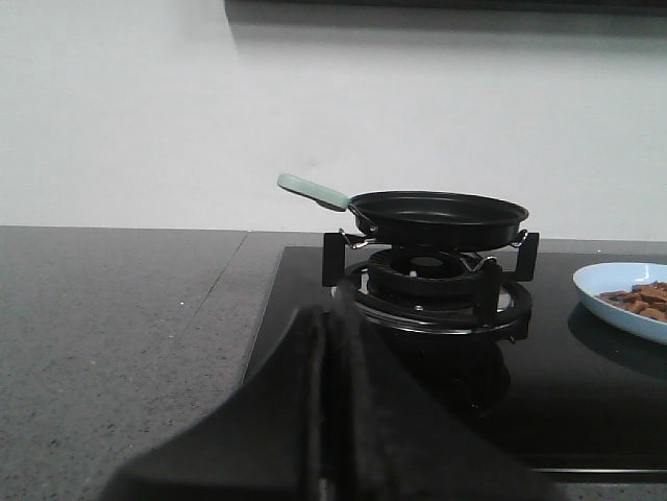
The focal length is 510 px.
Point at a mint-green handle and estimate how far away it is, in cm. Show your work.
Position in the image: (314, 190)
Endpoints: (278, 178), (348, 206)
Size in the image = sqrt((348 - 278)^2 + (206 - 178)^2) = 75 px
Real size ≈ 6.0 cm
Depth = focal length * real size / size in the image = 510 * 6.0 / 75 = 40.8 cm
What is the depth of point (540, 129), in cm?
72.3
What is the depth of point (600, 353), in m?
0.39
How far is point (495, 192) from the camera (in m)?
0.75
